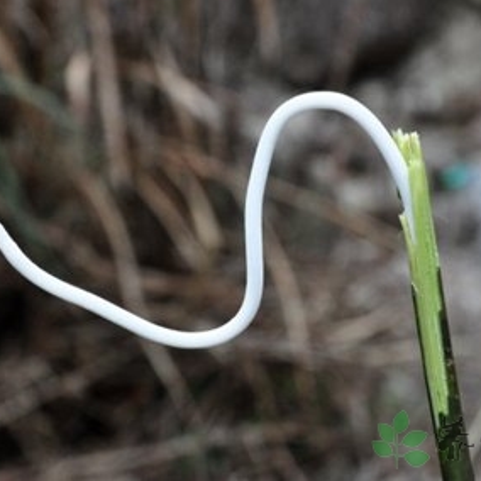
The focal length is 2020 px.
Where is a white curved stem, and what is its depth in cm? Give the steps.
Position in the image: (251, 227)
Opposite edges: (78, 305), (390, 136)
Size in the image = sqrt((390 - 78)**2 + (305 - 136)**2) = 355 px
Real size ~ 4.9 cm
Depth = focal length * real size / size in the image = 2020 * 4.9 / 355 = 27.9 cm
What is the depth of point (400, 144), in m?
0.283
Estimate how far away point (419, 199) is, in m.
0.277
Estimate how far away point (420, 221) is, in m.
0.277
